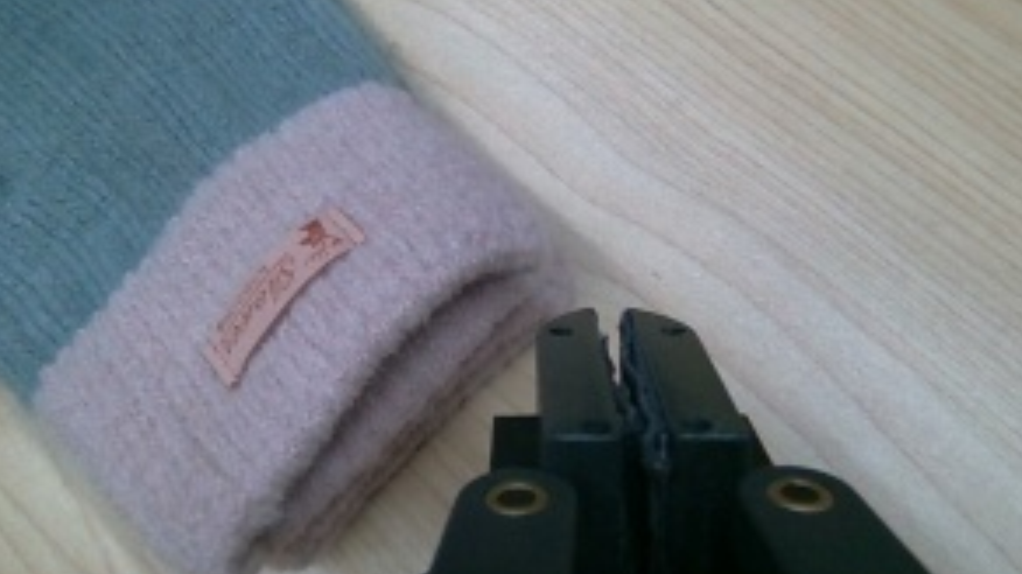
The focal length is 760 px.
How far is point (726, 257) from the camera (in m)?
0.159
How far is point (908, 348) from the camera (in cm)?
15.1
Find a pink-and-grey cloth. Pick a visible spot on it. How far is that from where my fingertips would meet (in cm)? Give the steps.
Where the fingertips would meet: at (604, 362), depth ≈ 11.2 cm
Pink-and-grey cloth: at (222, 253), depth ≈ 12.3 cm
Forward = object depth - fingertip depth = 12.3 - 11.2 = 1.1 cm
Right of the fingertips ≈ -6.1 cm
Down from the fingertips ≈ -1.7 cm
Distance = sqrt(forward^2 + right^2 + down^2) = sqrt(1.1^2 + (-6.1)^2 + (-1.7)^2) = 6.4 cm
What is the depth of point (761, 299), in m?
0.155
